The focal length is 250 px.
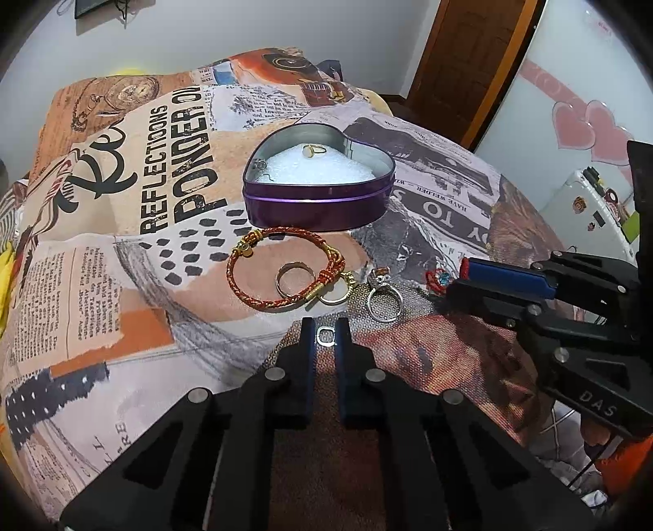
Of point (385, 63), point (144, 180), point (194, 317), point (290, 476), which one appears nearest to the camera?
point (290, 476)

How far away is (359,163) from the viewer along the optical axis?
0.177 meters

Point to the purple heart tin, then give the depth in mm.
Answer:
(318, 204), 141 mm

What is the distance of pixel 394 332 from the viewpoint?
0.125m

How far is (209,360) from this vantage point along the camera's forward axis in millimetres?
93

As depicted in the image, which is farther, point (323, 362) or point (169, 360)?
point (323, 362)

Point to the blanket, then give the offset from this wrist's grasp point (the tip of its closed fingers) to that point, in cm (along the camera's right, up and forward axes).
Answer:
(123, 266), offset (-12.3, 3.3, -1.6)

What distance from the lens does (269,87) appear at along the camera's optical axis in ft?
1.034

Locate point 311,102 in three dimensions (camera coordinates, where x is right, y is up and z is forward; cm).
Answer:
(-2.4, 24.5, 32.5)

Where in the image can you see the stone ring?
(384, 296)

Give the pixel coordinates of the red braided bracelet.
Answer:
(282,270)

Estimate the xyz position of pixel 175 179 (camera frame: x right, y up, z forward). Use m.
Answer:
(-0.132, 0.073, 0.181)

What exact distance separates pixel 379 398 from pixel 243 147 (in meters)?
0.226

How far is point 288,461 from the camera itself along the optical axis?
0.073 m

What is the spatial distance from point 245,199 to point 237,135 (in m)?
0.121

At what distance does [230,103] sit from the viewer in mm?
245

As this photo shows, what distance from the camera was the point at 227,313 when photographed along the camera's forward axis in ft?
0.387

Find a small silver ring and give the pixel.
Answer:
(325,336)

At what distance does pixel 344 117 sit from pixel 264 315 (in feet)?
0.810

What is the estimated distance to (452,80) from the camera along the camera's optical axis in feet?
4.345

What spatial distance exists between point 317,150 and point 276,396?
0.571 feet

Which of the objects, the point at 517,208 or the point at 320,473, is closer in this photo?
the point at 320,473
